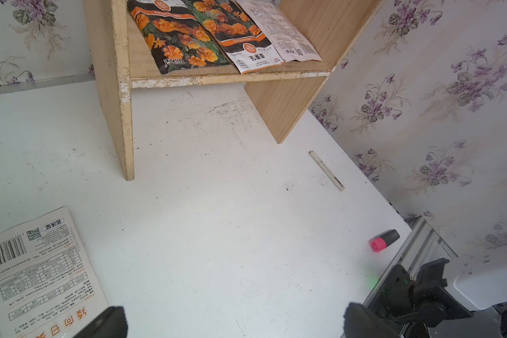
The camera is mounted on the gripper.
Q: if the hand moves 5 inches straight ahead, does it still fall short of the orange-flower packet at column 182, row 45
A: Yes
Q: which way to nudge the arm for the orange-flower packet at column 182, row 45, left or right
A: Left
Q: How far above or below the gripper's pointing line does the orange-flower packet at column 182, row 45 sit in the in-hand camera? No need to be exact.
A: Up: 4 inches
